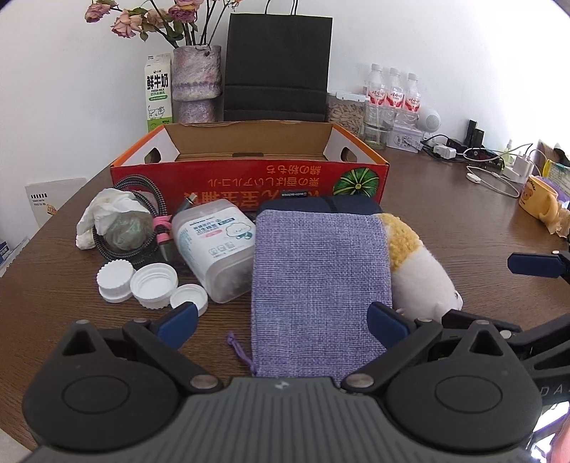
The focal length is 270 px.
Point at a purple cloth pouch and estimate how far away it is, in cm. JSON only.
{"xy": [317, 285], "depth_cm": 18.0}
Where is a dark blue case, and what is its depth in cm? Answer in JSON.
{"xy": [321, 205], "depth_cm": 26.1}
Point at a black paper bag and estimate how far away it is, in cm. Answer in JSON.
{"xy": [278, 68], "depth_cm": 55.2}
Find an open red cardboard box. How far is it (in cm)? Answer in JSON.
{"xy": [249, 178], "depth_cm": 28.1}
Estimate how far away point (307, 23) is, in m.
0.482
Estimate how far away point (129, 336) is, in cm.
7.7
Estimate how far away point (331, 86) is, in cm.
67.2
